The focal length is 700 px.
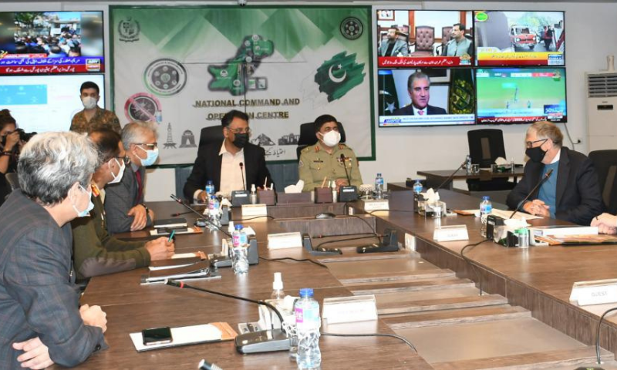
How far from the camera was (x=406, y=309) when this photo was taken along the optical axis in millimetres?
2408

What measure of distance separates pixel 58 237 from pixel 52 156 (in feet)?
0.70

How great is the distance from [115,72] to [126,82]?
0.16m

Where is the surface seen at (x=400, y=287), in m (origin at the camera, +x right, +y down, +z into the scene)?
(0.36, 0.41, 2.75)

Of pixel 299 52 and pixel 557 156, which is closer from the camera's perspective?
pixel 557 156

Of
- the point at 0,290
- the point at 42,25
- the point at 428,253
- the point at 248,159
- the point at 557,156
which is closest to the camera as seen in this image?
the point at 0,290

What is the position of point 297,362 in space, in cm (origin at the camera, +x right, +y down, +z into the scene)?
(-3, 40, 156)

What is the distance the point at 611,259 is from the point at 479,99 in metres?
5.76

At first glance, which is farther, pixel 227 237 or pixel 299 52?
pixel 299 52

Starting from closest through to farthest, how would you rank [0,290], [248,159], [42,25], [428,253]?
[0,290] → [428,253] → [248,159] → [42,25]

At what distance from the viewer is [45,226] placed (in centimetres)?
169

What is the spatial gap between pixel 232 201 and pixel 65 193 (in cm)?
303

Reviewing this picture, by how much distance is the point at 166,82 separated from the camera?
7.77 metres

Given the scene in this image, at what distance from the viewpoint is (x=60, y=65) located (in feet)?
24.7

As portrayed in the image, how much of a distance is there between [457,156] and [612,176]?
4013 mm

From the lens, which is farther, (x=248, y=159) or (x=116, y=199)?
(x=248, y=159)

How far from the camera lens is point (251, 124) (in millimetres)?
7891

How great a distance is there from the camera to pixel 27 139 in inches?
271

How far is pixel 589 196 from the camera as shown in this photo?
13.4 feet

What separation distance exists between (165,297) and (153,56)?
592 cm

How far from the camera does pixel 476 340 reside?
6.93ft

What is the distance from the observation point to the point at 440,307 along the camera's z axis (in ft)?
7.99

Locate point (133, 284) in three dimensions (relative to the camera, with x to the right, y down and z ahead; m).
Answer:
(-0.62, 0.35, 2.47)
